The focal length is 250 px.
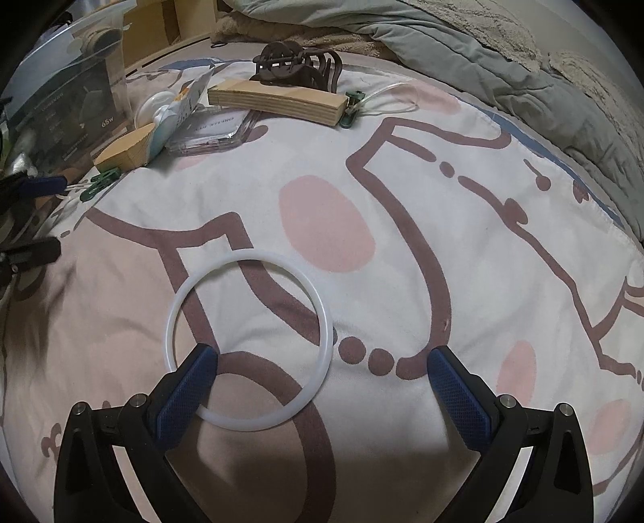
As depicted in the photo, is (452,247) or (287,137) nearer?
(452,247)

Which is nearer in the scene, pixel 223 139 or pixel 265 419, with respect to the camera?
pixel 265 419

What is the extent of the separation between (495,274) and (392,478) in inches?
4.41

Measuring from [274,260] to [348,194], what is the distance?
5.7cm

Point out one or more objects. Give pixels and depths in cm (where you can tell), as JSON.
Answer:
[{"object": "long wooden block", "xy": [278, 101], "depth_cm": 15.7}, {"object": "patterned sheet", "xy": [403, 169], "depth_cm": 14.3}, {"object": "small green clip", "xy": [353, 99], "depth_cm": 16.5}, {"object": "clear phone case", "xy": [213, 133]}, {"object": "white ring", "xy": [250, 342]}]

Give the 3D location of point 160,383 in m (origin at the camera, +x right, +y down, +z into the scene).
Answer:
(-0.060, 0.039, 0.071)

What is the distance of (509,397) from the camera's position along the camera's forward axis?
6.7 cm

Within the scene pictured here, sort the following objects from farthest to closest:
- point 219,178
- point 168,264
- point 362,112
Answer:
point 362,112 → point 219,178 → point 168,264

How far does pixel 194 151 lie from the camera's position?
0.158m

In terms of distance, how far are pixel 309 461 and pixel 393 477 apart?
0.110ft

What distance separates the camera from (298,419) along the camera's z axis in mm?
82

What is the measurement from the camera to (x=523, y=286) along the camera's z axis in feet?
0.357

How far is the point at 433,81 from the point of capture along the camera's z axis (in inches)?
11.84

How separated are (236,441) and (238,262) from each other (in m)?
0.079

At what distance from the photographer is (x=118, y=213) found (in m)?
0.129

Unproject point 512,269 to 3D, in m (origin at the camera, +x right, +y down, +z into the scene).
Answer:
(0.109, -0.004, 0.113)

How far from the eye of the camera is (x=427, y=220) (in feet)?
0.416

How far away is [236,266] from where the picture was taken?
11.2cm
